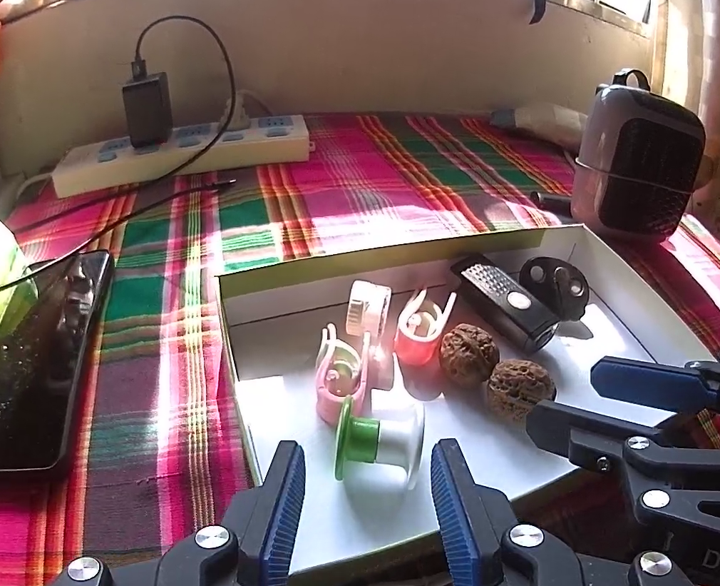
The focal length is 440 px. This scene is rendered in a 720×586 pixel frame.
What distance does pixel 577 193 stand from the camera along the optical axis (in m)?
0.329

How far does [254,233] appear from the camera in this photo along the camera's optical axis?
302 mm

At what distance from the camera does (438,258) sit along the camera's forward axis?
0.813 ft

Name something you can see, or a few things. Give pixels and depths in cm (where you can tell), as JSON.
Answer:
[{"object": "black round disc", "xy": [556, 283], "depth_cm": 24.5}, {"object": "clear small jar", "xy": [367, 304]}, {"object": "power strip", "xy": [182, 151], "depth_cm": 36.7}, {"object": "green-and-white spool", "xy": [378, 443], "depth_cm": 15.4}, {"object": "shallow white box", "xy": [616, 312], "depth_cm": 25.8}, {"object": "black phone", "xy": [35, 366], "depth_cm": 18.8}]

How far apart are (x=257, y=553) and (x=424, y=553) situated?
3.35 inches

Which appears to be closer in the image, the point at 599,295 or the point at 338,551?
the point at 338,551

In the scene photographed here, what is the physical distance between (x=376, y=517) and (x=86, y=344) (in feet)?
0.564

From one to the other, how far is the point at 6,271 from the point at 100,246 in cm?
7.8

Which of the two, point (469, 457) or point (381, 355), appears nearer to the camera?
point (469, 457)

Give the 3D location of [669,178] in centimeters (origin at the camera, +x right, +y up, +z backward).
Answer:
(25.5, 10.3, -29.1)

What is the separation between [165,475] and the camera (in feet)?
0.528

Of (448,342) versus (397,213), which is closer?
(448,342)

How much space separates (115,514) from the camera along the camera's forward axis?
0.146m

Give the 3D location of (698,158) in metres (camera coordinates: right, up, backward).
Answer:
(0.283, 0.123, -0.278)

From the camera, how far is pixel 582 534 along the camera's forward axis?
0.150 m

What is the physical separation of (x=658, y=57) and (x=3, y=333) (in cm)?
76.2

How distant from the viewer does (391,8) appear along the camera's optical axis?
0.454 metres

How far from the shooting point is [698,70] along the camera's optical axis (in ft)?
1.319
